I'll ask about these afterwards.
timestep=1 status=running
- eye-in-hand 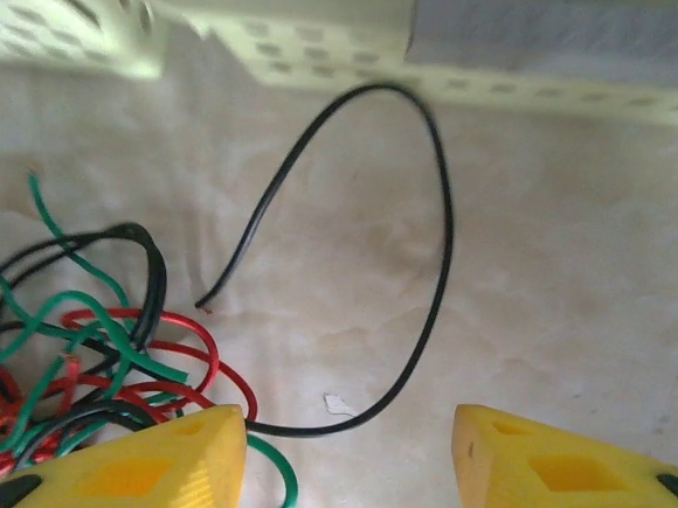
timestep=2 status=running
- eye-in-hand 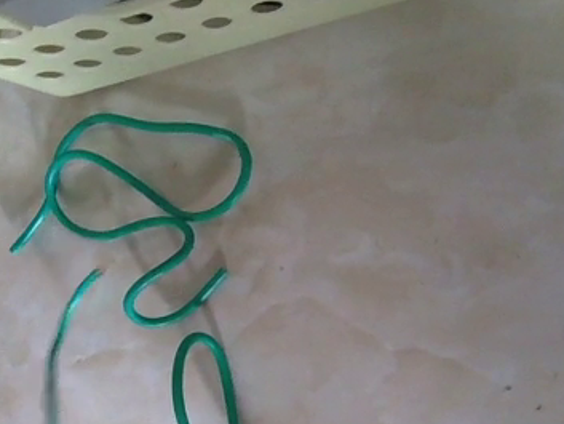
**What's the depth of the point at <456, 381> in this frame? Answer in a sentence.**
It's about 15.8 cm away.

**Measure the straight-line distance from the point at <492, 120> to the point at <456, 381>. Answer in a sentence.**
I'd say 6.6 cm.

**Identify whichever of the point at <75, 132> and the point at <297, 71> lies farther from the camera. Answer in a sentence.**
The point at <75, 132> is the more distant one.

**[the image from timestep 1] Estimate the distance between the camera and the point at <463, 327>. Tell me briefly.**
About 17.0 cm.

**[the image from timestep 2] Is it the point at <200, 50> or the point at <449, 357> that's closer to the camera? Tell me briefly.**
The point at <449, 357>, it seems.

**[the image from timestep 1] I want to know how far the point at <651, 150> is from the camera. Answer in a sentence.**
It's 16.5 cm away.

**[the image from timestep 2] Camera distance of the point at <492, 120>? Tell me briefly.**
16.2 cm.

